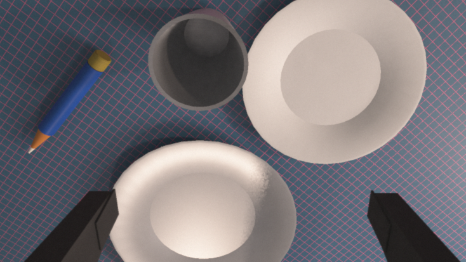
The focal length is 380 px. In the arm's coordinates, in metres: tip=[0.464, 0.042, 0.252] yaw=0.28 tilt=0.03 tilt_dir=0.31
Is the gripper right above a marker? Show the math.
Marker: at (71, 97)
Going straight down, the gripper lands at: (234, 48)
Error right in the image ~ -0.154 m
Error up in the image ~ -0.054 m
Image right, in the arm's axes = (cos(yaw), sin(yaw)) = (cos(0.28), sin(0.28)) = (0.961, 0.276)
Image up, in the arm's axes = (-sin(yaw), cos(yaw)) = (-0.276, 0.961)
Move = error right * image right + error up * image up = -0.154 * (0.961, 0.276) + (-0.054) * (-0.276, 0.961) = (-0.133, -0.094) m
Target = tip + move = (0.464, 0.042) + (-0.133, -0.094) = (0.331, -0.052) m
Length of the move = sqrt((-0.133)**2 + (-0.094)**2) = 0.163 m
Lined up (within 0.02 m)? 0.163 >= 0.02, so no
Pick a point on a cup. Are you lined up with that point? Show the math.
Cup: at (198, 60)
Going straight down, the gripper lands at: (234, 48)
Error right in the image ~ -0.032 m
Error up in the image ~ -0.018 m
Image right, in the arm's axes = (cos(yaw), sin(yaw)) = (cos(0.28), sin(0.28)) = (0.961, 0.276)
Image up, in the arm's axes = (-sin(yaw), cos(yaw)) = (-0.276, 0.961)
Move = error right * image right + error up * image up = -0.032 * (0.961, 0.276) + (-0.018) * (-0.276, 0.961) = (-0.026, -0.026) m
Target = tip + move = (0.464, 0.042) + (-0.026, -0.026) = (0.438, 0.016) m
Length of the move = sqrt((-0.026)**2 + (-0.026)**2) = 0.037 m
Lined up (within 0.02 m)? 0.037 >= 0.02, so no
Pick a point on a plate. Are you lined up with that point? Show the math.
Plate: at (334, 75)
Going straight down, the gripper lands at: (234, 48)
Error right in the image ~ 0.099 m
Error up in the image ~ -0.037 m
Image right, in the arm's axes = (cos(yaw), sin(yaw)) = (cos(0.28), sin(0.28)) = (0.961, 0.276)
Image up, in the arm's axes = (-sin(yaw), cos(yaw)) = (-0.276, 0.961)
Move = error right * image right + error up * image up = 0.099 * (0.961, 0.276) + (-0.037) * (-0.276, 0.961) = (0.105, -0.008) m
Target = tip + move = (0.464, 0.042) + (0.105, -0.008) = (0.569, 0.034) m
Length of the move = sqrt(0.105**2 + (-0.008)**2) = 0.105 m
Lined up (within 0.02 m)? 0.105 >= 0.02, so no
